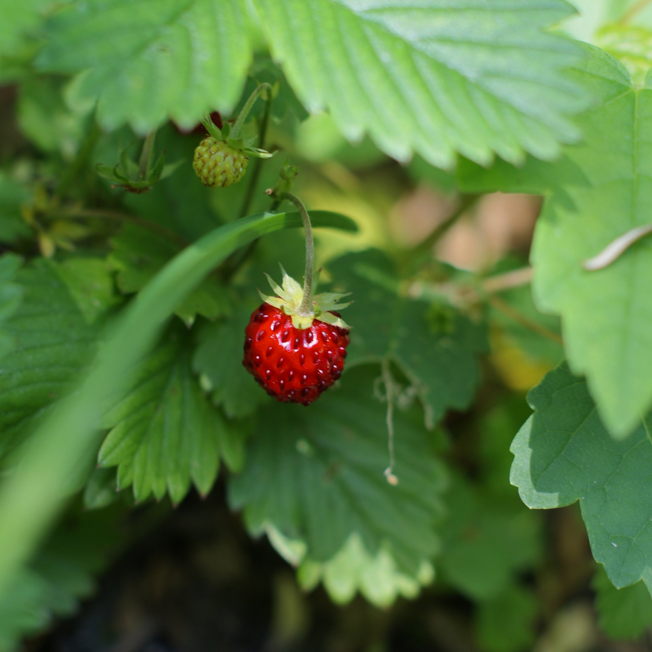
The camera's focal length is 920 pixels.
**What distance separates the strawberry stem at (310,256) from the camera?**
It's roughly 4.2 inches from the lens.

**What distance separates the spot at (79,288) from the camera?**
It's roughly 4.8 inches from the lens.

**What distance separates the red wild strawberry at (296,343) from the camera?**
It's roughly 4.2 inches from the lens.

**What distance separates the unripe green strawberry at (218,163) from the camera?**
It's roughly 4.2 inches from the lens.

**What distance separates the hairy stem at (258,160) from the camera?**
It's roughly 4.8 inches from the lens.

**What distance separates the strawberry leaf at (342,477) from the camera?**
It's roughly 5.5 inches from the lens.

